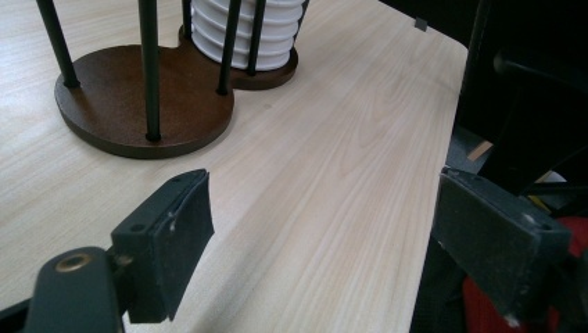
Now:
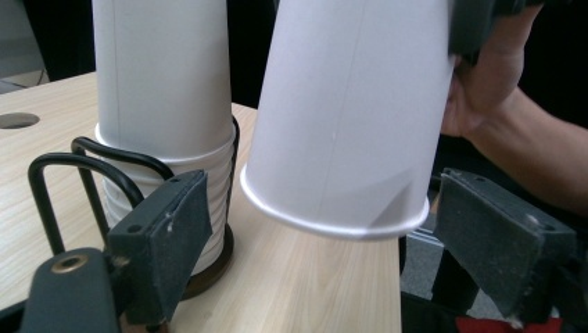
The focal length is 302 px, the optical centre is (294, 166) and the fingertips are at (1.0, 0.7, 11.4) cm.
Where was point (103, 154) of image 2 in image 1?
out of view
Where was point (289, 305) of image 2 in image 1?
[342, 123]
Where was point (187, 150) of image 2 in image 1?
out of view
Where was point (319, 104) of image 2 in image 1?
out of view
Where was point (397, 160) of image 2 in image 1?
out of view
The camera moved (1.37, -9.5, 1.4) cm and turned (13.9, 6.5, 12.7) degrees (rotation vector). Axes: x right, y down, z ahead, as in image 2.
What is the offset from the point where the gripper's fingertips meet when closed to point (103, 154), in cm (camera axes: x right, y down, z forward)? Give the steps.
Match in image 1: out of view, so can't triangulate
Estimated depth: about 16.7 cm
Right of the camera = (x - centre x) * depth / focal length = (103 - 294) * 16.7 / 302 = -10.6 cm
Down from the camera = (y - centre y) * depth / focal length = (154 - 166) * 16.7 / 302 = -0.7 cm
Offset = (right, down, depth) - fingertips = (-10.6, -0.7, 16.7) - (1.0, 0.7, 11.4) = (-11.6, -1.4, 5.3) cm
Between the fingers? no
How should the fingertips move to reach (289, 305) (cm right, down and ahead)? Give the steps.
Match in image 1: (342, 123)
Lens distortion: small
With the camera's turn undone = (342, 123) rotated by (-13.9, -6.5, -12.7) degrees = (305, 191)
Shift in y = 191 - 305 = -114 px
Pixels from centre = 191 - 166 = 25 px
Depth = (focal length * move down - pixels from centre * move ahead) / shift = (302 * (-9.5) - 25 * 1.4) / (-114) = (-2869 - 35) / (-114) = -2904 / (-114) = 25.5 cm
Right of the camera = (x - centre x) * depth / focal length = (289 - 294) * 25.5 / 302 = -0.4 cm
Down from the camera = (y - centre y) * depth / focal length = (305 - 166) * 25.5 / 302 = 11.7 cm
Offset = (right, down, depth) - fingertips = (-0.4, 11.7, 25.5) - (1.0, 0.7, 11.4) = (-1.4, 11.0, 14.1) cm
Between the fingers? no
